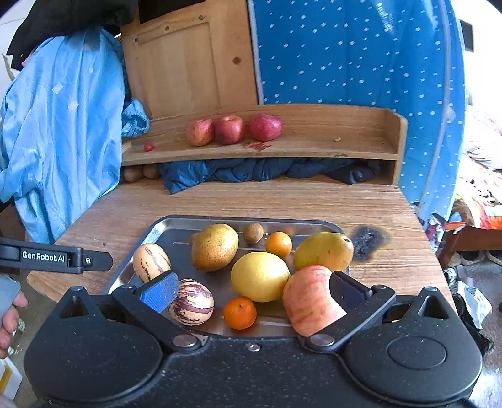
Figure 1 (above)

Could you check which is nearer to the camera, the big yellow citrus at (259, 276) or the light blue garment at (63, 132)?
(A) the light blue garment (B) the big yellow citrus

(B)

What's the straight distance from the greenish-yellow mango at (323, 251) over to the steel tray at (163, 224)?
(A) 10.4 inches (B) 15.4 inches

(A)

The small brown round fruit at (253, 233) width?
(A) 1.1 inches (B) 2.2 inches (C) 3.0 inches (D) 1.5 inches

(A)

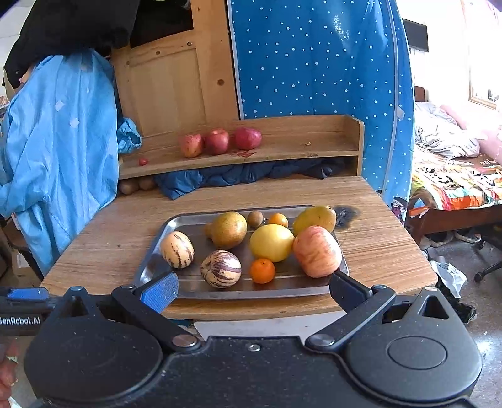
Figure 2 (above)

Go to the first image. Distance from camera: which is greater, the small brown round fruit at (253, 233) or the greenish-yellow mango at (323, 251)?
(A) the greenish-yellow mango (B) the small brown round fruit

(B)

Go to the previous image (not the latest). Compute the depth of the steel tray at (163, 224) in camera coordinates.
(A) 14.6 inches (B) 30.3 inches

(A)

